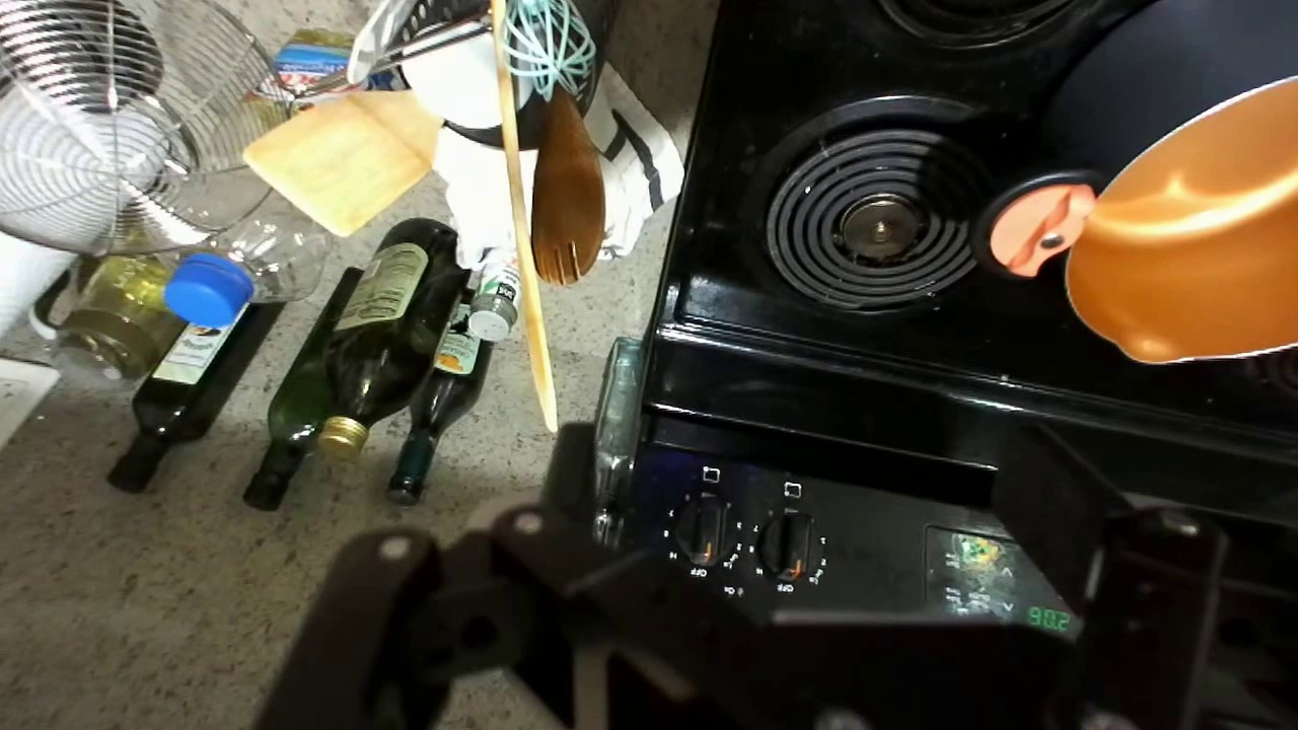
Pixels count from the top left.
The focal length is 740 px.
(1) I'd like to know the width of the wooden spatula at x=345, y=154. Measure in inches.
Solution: 2.5 in, roughly.
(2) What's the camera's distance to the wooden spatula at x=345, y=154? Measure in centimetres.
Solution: That's 37.7 cm.
